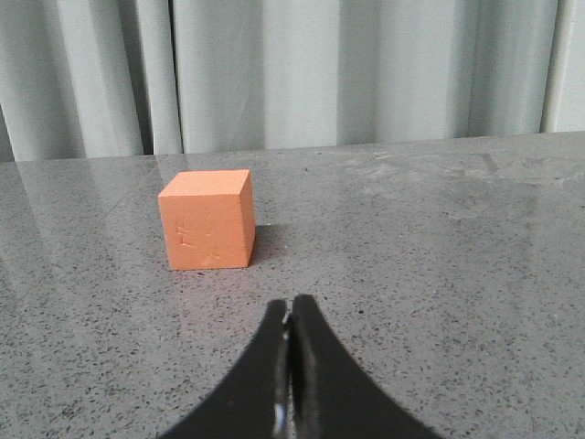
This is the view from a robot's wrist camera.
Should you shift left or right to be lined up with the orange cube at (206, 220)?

Left.

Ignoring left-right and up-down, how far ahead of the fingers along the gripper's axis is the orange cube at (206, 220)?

Roughly 20.8 cm.

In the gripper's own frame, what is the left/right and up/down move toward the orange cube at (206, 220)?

6.6 cm left and 5.3 cm down.

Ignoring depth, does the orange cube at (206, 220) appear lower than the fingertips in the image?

No.

